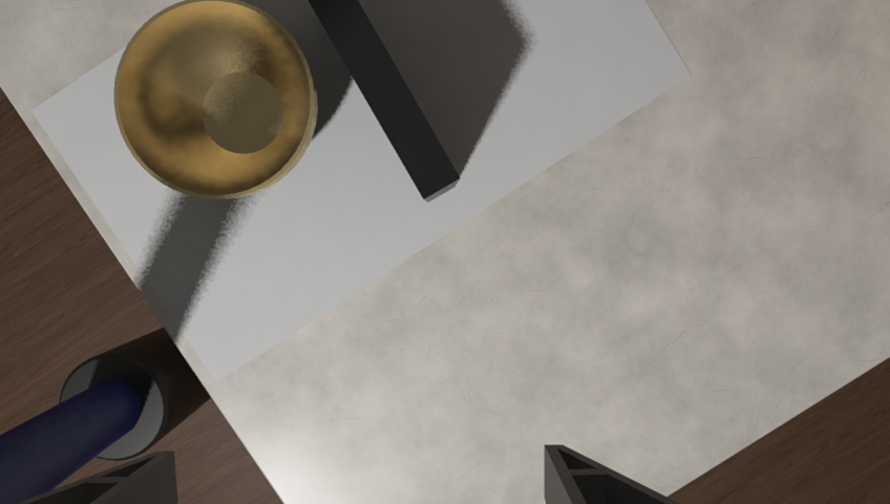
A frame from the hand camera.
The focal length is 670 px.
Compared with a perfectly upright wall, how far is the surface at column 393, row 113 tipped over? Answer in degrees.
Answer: 90 deg
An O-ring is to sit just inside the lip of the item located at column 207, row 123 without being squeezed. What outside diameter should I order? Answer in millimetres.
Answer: 138 mm
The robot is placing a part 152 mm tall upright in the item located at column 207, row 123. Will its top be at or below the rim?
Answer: no
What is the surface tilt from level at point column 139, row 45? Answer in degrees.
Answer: 86 deg
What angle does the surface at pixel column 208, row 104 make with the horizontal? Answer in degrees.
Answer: 1 deg
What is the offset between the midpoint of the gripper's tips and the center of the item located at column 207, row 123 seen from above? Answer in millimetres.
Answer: 199 mm
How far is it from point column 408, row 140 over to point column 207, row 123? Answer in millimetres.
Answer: 229 mm
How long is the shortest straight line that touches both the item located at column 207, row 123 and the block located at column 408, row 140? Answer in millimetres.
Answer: 23 mm
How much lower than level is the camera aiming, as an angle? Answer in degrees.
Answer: 86 deg
